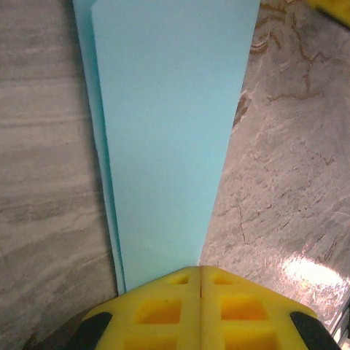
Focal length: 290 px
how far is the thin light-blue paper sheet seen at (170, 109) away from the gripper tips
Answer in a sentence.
The gap between the jaw tips and the thin light-blue paper sheet seen at (170, 109) is about 5.6 cm.
